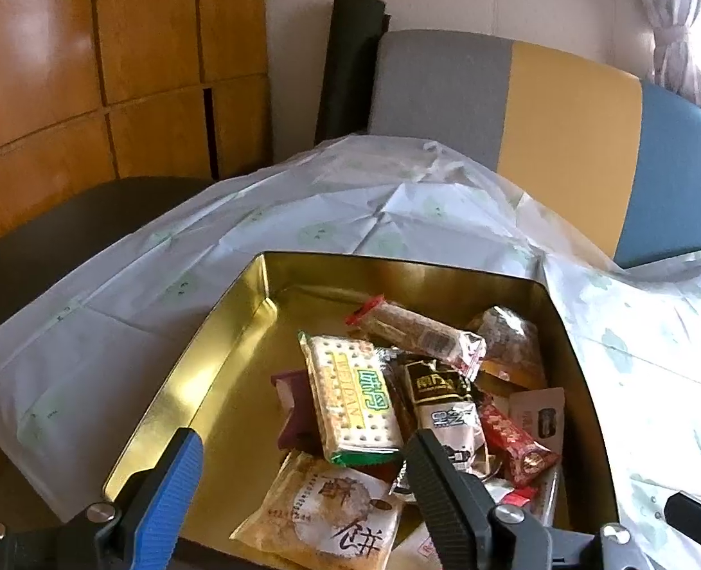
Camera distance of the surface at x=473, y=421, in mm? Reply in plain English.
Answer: The camera sees the surface at x=473, y=421 at a depth of 218 millimetres.
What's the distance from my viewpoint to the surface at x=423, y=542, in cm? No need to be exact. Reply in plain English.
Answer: Seen from the camera, the surface at x=423, y=542 lies at a depth of 18 centimetres.
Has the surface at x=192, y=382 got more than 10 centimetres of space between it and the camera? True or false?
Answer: True
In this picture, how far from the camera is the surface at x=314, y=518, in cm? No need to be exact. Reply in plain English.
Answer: Looking through the camera, the surface at x=314, y=518 is about 18 centimetres away.
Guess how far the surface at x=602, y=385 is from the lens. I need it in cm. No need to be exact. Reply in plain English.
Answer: The surface at x=602, y=385 appears at a camera distance of 31 centimetres.
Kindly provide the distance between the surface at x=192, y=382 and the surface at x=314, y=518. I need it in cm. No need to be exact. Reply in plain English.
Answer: The distance of the surface at x=192, y=382 from the surface at x=314, y=518 is about 13 centimetres.
